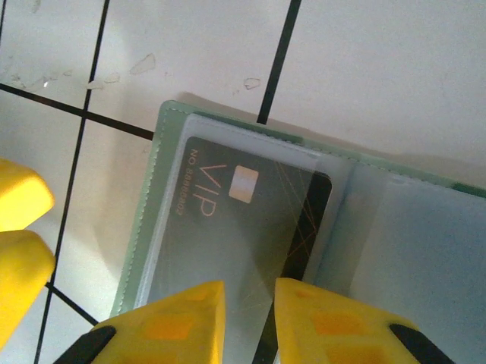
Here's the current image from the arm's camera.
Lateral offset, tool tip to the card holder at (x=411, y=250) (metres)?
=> right 0.041m
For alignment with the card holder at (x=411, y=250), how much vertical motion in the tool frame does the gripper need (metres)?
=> up 0.023m
